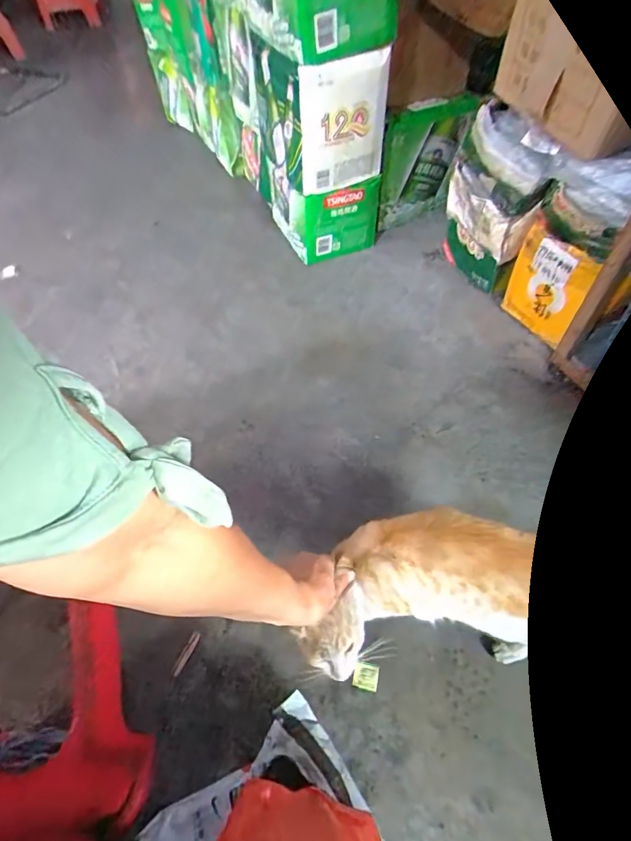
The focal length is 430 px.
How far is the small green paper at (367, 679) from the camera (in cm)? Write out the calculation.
Edge pixels: (369, 663), (362, 690)
Real size: about 4.2 cm
Apparent size = sqrt((369 - 362)^2 + (690 - 663)^2) = 28 px
Depth = focal length * real size / apparent size = 430 * 4.2 / 28 = 64.5 cm
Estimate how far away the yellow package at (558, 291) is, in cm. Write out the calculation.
Edge pixels: (570, 244), (522, 326)
Real size: about 21.3 cm
Apparent size = sqrt((570 - 522)^2 + (326 - 244)^2) = 95 px
Depth = focal length * real size / apparent size = 430 * 21.3 / 95 = 96.4 cm
